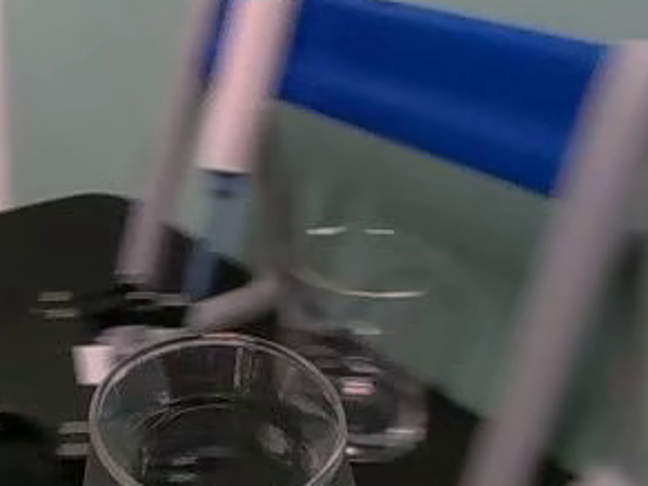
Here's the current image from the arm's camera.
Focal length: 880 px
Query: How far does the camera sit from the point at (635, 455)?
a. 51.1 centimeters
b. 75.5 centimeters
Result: a
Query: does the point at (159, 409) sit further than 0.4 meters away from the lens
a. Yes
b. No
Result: b
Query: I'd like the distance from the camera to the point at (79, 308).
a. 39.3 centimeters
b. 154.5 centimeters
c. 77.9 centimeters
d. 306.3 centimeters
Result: a
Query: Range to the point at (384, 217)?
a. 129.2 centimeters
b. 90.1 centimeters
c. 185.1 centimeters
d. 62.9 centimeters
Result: d
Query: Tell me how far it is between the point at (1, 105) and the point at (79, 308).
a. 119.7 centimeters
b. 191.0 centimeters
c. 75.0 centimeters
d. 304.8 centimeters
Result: c
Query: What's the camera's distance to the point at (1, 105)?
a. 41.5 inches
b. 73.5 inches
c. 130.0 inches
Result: a
